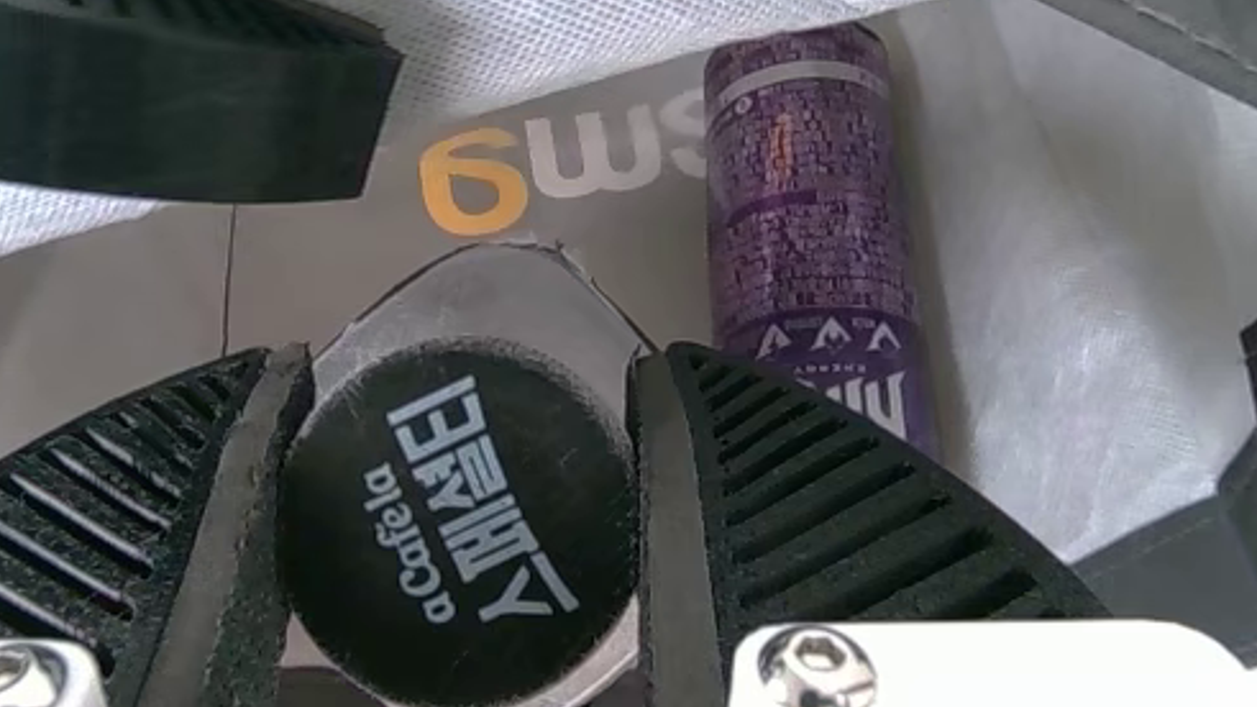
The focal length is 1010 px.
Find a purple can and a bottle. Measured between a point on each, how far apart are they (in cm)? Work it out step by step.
Purple can: at (807, 219), depth ≈ 29.9 cm
Bottle: at (459, 531), depth ≈ 10.2 cm
Difference across the image ≈ 10.0 cm
Depth difference = 29.9 - 10.2 = 19.7 cm
Distance = √(difference across the image² + depth difference²) = √(10.0² + 19.7²) = 22.1 cm
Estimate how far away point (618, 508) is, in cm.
10.2
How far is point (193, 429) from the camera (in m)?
0.101
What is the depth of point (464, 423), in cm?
10.1
